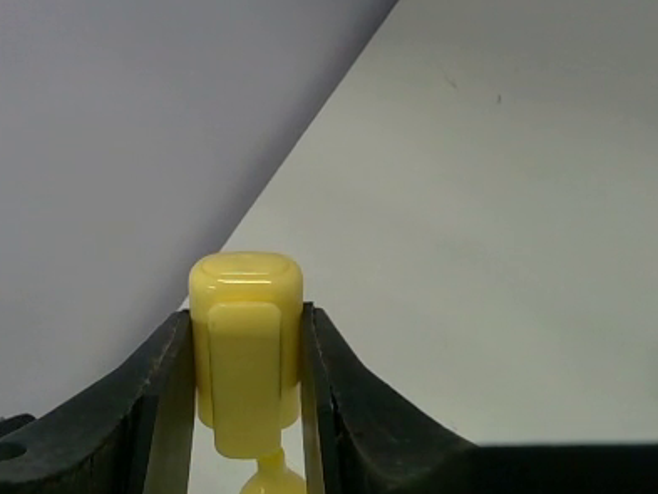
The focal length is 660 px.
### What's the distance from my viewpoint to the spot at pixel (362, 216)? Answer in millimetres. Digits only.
610

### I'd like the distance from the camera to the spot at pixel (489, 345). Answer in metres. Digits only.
0.495

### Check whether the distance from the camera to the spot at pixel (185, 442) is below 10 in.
yes

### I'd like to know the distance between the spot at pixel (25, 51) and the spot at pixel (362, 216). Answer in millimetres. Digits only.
317

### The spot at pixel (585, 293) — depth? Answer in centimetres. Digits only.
48.0

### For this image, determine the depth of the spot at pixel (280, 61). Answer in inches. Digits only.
26.5

